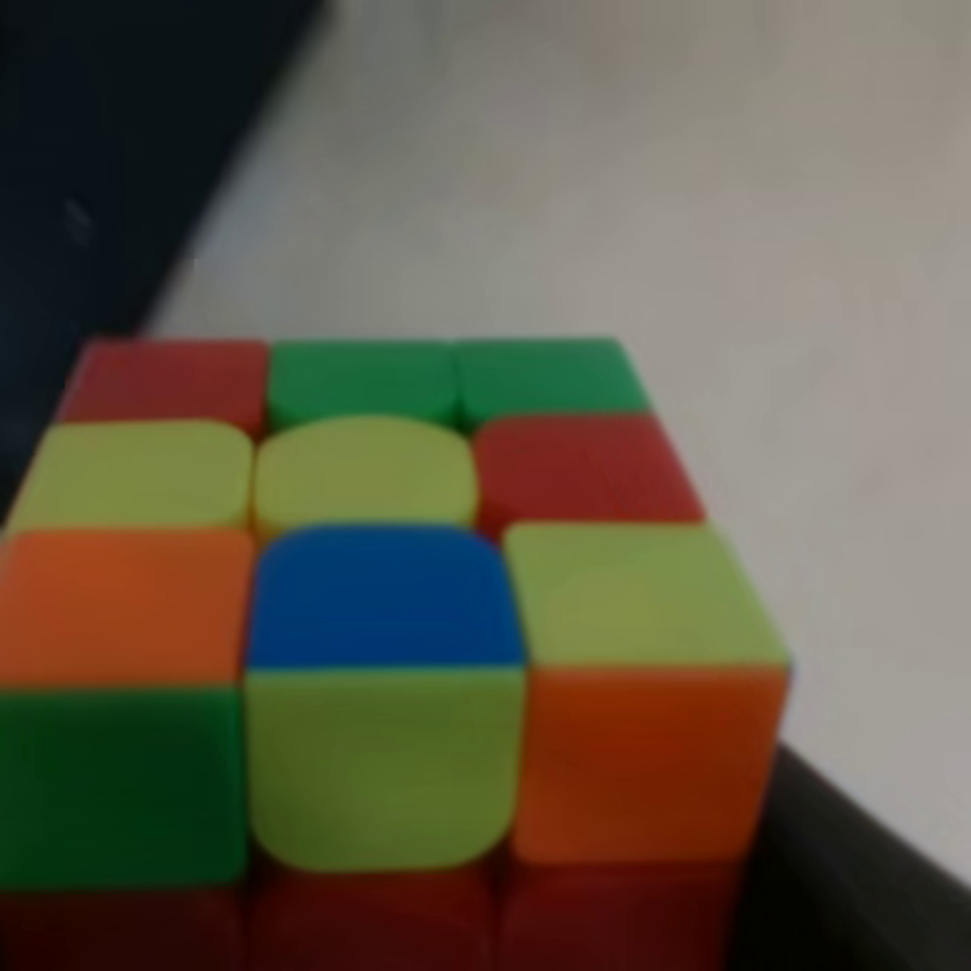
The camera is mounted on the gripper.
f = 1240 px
> need width of the cube seen at (x=658, y=656)
1.8cm.
> Need depth of the cube seen at (x=658, y=656) from the camera.
8.5cm.
> If you measured the cube seen at (x=658, y=656) with a tape, what would you get along its longest side?
2.6cm.
